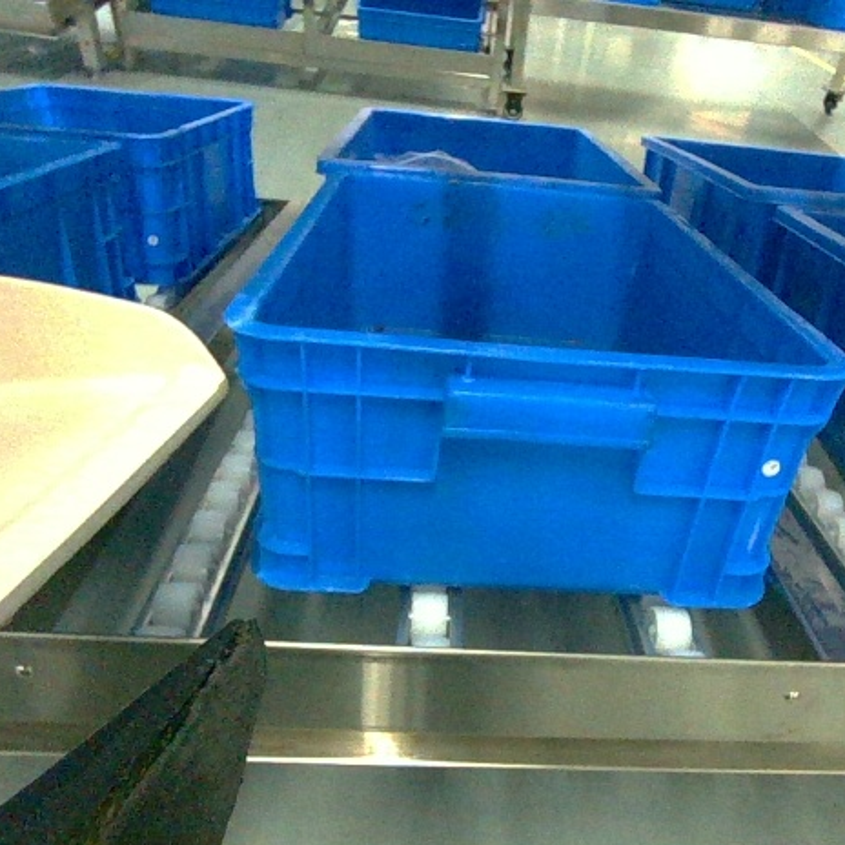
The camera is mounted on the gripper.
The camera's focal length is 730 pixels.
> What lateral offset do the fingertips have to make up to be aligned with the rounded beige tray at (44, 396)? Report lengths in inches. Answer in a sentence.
The TCP must translate sideways to align with the rounded beige tray at (44, 396), by 7.7 in left.
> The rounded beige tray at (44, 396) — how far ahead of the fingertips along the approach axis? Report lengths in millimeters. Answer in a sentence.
The axial distance from the jaws to the rounded beige tray at (44, 396) is 196 mm.
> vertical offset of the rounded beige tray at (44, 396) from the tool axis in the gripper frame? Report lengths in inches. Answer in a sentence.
In the gripper's own frame, the vertical correction needed to align with the rounded beige tray at (44, 396) is 2.4 in down.
